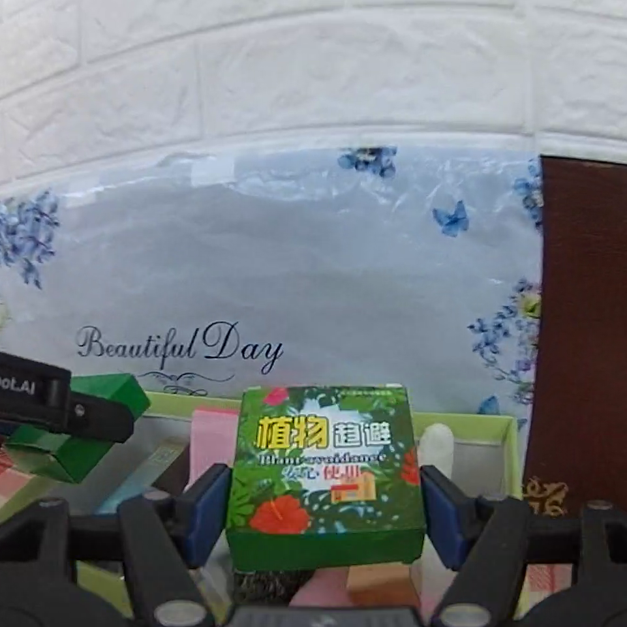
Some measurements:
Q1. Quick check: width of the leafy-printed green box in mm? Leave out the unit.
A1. 52

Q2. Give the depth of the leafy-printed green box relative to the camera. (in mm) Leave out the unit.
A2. 136

